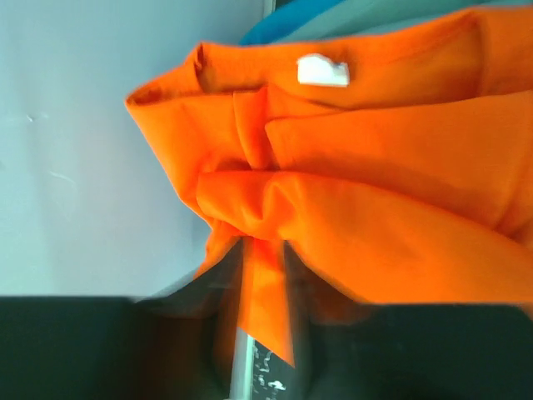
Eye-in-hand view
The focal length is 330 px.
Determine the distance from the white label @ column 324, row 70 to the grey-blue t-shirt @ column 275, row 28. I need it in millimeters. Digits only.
86
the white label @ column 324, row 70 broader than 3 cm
No
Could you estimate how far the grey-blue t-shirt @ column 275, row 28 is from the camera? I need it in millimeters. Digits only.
223
